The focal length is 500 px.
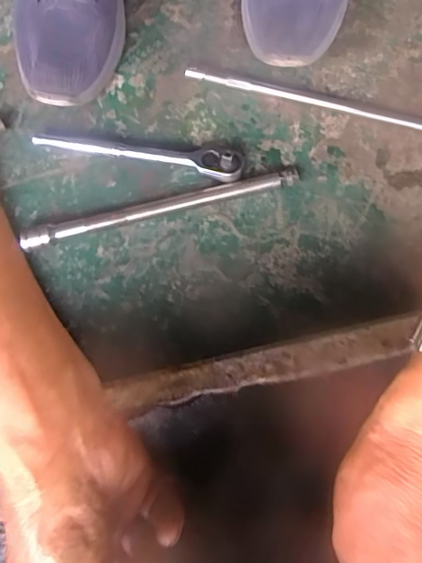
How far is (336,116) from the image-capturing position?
1.486 ft

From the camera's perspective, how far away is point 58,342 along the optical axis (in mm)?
262

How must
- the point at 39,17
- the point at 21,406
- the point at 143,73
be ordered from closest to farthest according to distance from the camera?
1. the point at 21,406
2. the point at 39,17
3. the point at 143,73

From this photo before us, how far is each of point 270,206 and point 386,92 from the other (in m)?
0.162

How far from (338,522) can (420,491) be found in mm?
45

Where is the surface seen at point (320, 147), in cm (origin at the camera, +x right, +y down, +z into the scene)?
(10.5, -13.0, 45.1)

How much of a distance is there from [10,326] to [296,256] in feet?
0.891

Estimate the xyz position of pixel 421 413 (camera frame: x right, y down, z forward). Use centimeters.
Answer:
(9.9, 5.5, 24.9)

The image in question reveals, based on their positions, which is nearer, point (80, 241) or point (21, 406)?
point (21, 406)

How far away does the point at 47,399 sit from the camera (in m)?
0.254

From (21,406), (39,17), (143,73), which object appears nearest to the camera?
(21,406)

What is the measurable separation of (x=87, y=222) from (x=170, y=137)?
109 millimetres

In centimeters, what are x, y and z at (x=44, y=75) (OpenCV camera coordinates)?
(-14.8, -18.8, 42.9)

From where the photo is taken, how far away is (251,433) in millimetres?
443

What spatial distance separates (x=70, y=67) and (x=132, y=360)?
0.262 meters

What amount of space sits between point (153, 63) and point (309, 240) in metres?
0.230

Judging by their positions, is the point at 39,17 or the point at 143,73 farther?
the point at 143,73

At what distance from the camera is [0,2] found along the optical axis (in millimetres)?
472

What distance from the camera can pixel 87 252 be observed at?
1.522 ft

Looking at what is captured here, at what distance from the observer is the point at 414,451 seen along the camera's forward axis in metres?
0.255

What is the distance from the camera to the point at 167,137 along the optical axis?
0.462m

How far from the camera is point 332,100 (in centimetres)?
45.7

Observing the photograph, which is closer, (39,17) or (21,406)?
(21,406)
